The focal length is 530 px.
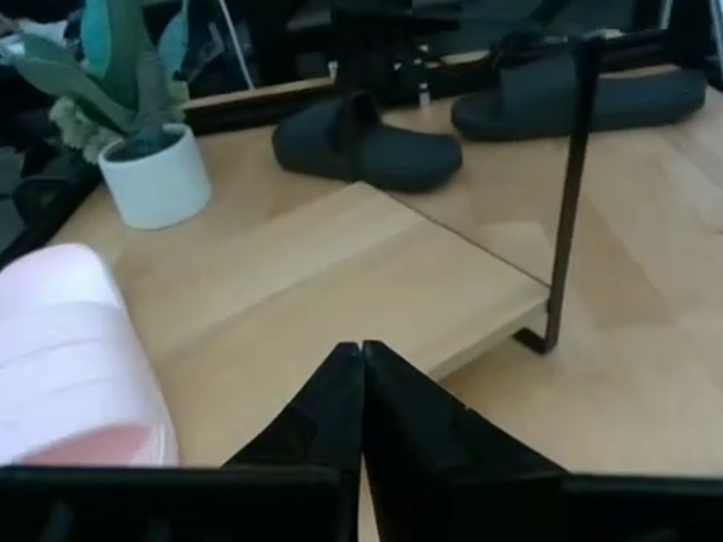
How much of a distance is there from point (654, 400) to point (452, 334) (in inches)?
4.39

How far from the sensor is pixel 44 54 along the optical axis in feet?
1.31

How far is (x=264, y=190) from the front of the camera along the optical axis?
0.55 metres

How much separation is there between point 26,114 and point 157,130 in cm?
227.4

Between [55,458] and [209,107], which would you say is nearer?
[55,458]

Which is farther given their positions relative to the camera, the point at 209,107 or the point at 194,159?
the point at 209,107

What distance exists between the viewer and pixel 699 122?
1.753ft

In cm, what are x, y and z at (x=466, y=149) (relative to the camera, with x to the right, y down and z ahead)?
(10.8, -12.7, 56.0)

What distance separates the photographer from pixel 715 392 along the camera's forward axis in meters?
0.29

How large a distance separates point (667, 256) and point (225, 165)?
460mm

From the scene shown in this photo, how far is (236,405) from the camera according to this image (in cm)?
26.3

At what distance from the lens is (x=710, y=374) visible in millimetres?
297

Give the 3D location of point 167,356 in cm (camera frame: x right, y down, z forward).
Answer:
(-11.4, 5.0, 29.7)

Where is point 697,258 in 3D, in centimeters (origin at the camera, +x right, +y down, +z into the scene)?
(22.7, -0.9, 37.5)

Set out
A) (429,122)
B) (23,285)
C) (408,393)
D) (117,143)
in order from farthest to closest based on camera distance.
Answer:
(429,122) → (117,143) → (23,285) → (408,393)

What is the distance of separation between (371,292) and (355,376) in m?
0.23

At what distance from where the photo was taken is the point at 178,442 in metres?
0.25

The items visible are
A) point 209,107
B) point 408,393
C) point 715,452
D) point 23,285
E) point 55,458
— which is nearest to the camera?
point 408,393

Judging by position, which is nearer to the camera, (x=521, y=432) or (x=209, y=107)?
(x=521, y=432)

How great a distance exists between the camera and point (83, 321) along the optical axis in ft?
0.78

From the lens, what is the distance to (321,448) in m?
0.06

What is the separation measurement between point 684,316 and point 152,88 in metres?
0.44

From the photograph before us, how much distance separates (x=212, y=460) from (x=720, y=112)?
0.57 m
